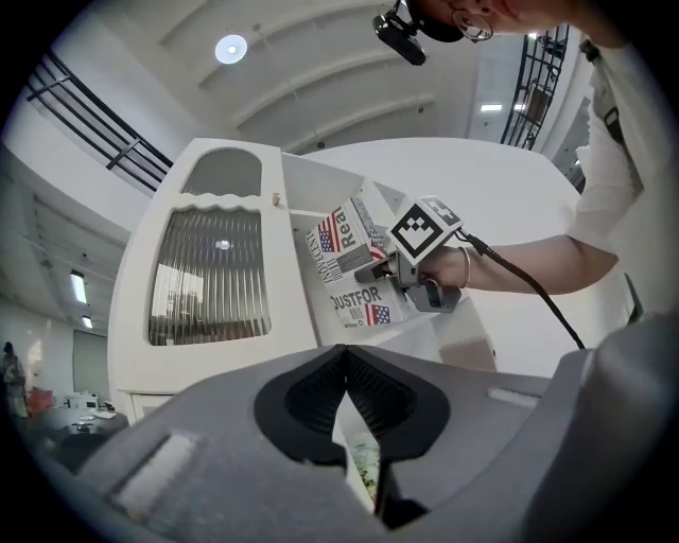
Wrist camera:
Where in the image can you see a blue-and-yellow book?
There isn't a blue-and-yellow book in this view.
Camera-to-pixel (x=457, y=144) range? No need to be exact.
1.1 metres
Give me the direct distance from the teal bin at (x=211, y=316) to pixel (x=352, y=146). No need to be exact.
I can't find the teal bin in this picture.
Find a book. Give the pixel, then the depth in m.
(x=345, y=269), 0.4 metres
